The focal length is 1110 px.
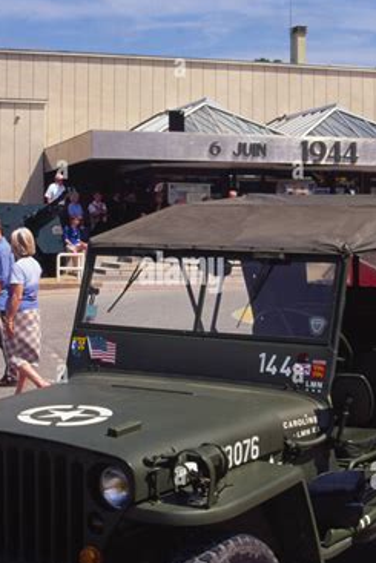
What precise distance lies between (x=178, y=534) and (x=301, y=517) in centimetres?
70

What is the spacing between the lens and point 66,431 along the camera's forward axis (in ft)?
14.5

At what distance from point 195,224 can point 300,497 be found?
1.84 m

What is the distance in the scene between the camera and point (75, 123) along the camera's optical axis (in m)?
31.9

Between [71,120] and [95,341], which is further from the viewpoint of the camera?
[71,120]

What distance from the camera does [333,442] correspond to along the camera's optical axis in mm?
5268

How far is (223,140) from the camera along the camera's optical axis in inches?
1116

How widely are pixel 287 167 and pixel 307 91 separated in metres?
5.17

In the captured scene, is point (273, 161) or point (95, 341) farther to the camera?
point (273, 161)

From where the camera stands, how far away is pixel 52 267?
26169 mm

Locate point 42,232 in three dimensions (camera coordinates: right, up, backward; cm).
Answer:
(-345, 116, -2625)

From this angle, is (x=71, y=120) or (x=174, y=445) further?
(x=71, y=120)

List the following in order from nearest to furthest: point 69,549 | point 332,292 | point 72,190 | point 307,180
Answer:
point 69,549 < point 332,292 < point 72,190 < point 307,180

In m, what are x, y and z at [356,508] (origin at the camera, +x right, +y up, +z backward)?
(0.80, -1.08, -5.26)

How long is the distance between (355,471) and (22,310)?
5074mm

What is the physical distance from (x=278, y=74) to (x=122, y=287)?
96.4 ft

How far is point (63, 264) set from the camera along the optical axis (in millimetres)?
26078

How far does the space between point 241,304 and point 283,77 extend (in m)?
29.7

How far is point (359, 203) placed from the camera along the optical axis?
6.33m

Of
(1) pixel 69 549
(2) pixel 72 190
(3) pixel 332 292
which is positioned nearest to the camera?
(1) pixel 69 549

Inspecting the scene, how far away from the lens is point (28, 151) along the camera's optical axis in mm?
29617

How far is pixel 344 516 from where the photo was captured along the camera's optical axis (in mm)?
5233

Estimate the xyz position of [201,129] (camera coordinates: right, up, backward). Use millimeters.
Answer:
(366, 4031, -29581)
